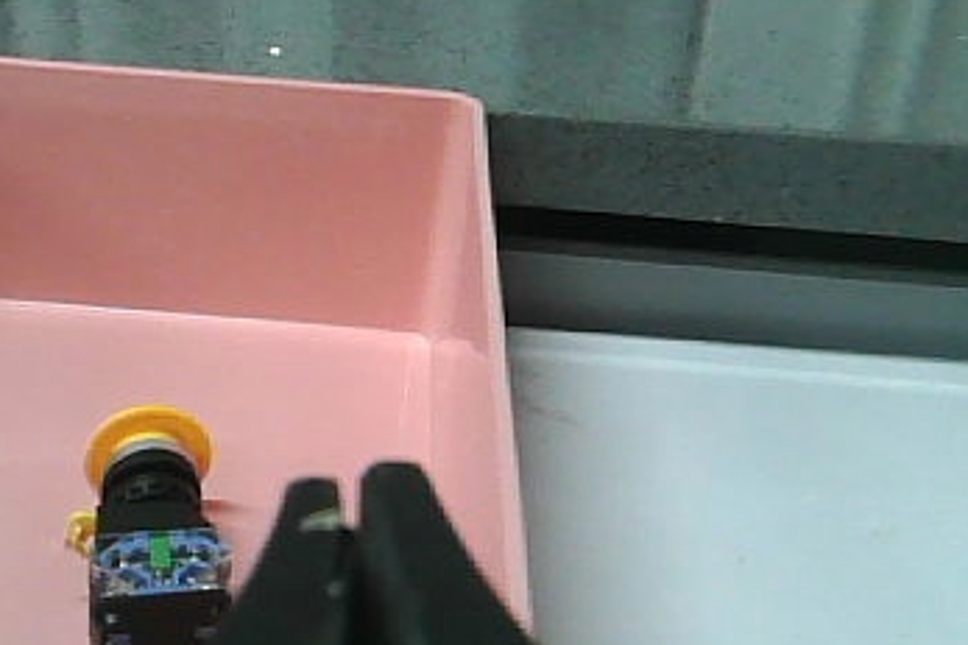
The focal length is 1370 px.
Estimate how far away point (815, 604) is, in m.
0.420
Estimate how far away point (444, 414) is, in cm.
43.5
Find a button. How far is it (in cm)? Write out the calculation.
Pixel: (157, 545)
Edges: (84, 555), (219, 532)
Span in pixels = √((219 − 84)² + (555 − 532)²) = 137 px
Actual span ≈ 3.7 cm
Depth = focal length × actual span ÷ span in pixels = 1370 × 3.7 ÷ 137 = 37.0 cm
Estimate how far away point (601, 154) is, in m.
0.529
